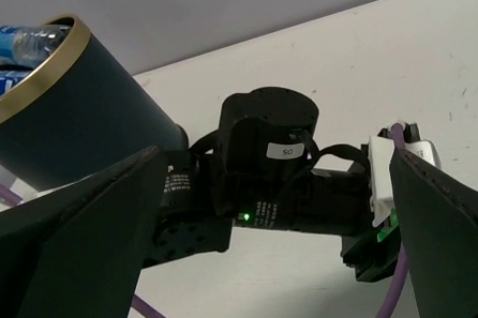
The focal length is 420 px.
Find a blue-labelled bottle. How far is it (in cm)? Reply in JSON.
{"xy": [19, 46], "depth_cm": 56.4}
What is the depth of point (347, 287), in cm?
44.0
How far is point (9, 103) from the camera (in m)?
0.499
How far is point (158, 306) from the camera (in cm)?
52.3
